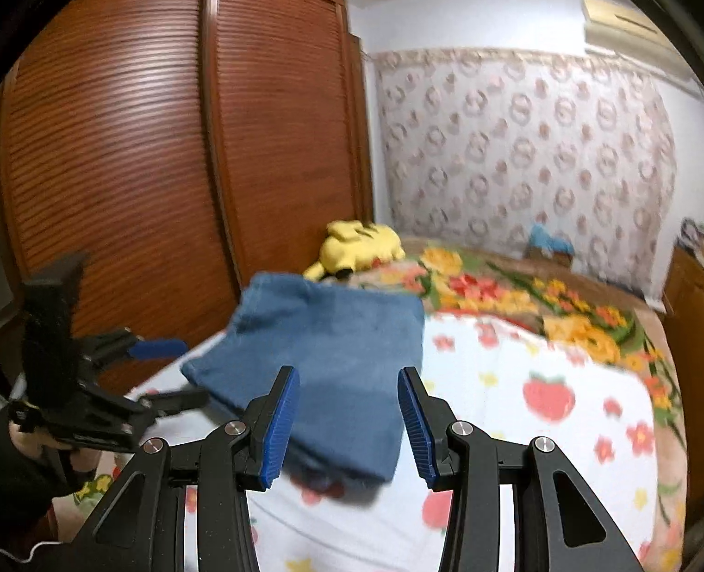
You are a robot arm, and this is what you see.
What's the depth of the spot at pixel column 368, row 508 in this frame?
0.227 metres

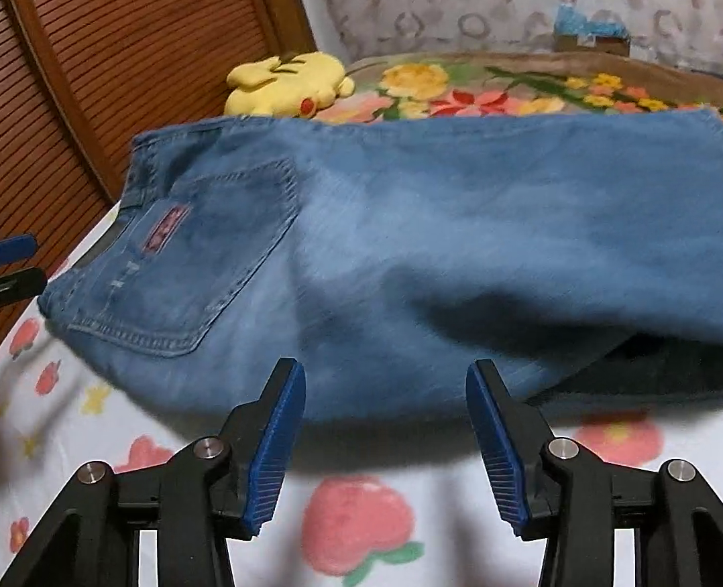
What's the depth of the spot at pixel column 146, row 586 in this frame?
0.159 metres

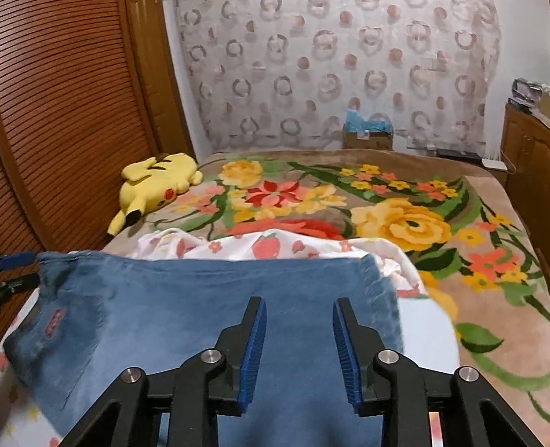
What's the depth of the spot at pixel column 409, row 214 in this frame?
0.801 metres

